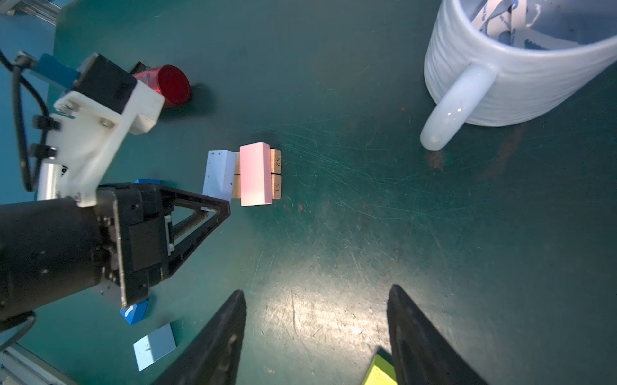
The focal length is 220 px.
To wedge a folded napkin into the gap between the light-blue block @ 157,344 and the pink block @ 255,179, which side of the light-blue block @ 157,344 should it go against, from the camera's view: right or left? right
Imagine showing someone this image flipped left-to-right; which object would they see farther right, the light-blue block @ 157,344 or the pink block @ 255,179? the light-blue block
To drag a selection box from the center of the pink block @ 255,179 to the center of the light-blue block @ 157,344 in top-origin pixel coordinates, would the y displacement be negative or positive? positive
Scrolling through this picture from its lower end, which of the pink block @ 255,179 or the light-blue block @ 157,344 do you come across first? the light-blue block
